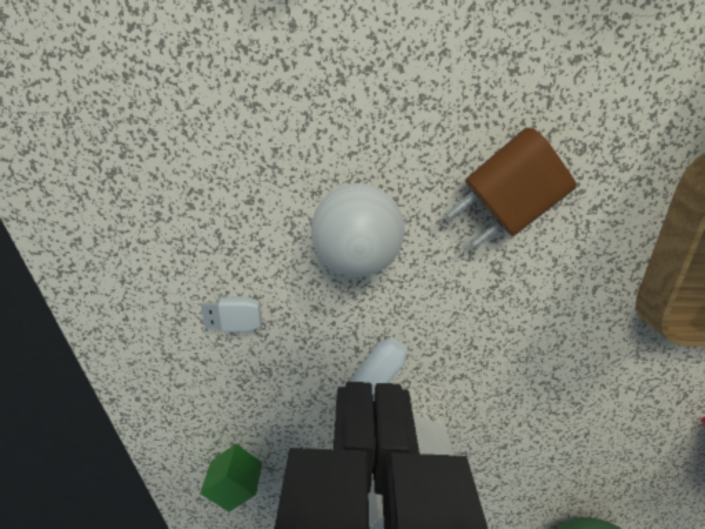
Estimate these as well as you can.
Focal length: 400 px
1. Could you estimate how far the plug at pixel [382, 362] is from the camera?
Close to 8.2 inches.
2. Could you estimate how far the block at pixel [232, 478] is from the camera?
Close to 9.0 inches.
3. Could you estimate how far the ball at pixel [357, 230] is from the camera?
Close to 5.9 inches.
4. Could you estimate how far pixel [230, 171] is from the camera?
Close to 7.0 inches.
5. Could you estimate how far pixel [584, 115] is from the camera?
Close to 6.7 inches.
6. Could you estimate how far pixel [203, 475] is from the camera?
Close to 10.2 inches.
